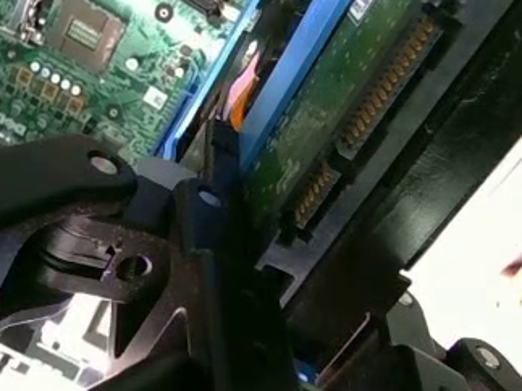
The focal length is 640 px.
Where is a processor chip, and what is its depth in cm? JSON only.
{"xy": [86, 34], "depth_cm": 39.9}
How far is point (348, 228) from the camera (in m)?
0.113
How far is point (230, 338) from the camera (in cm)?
8.3
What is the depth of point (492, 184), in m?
0.438
